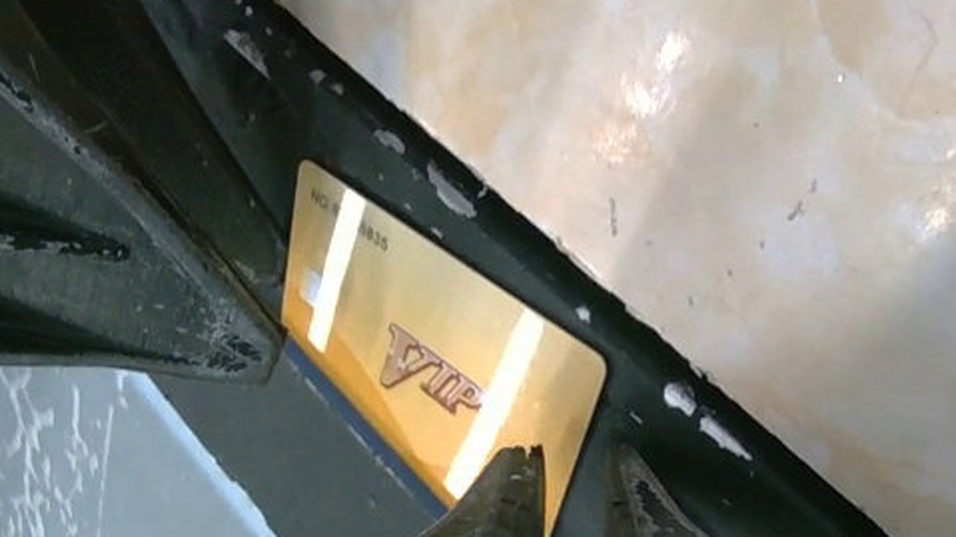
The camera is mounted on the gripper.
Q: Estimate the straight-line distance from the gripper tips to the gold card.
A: ~3.3 cm
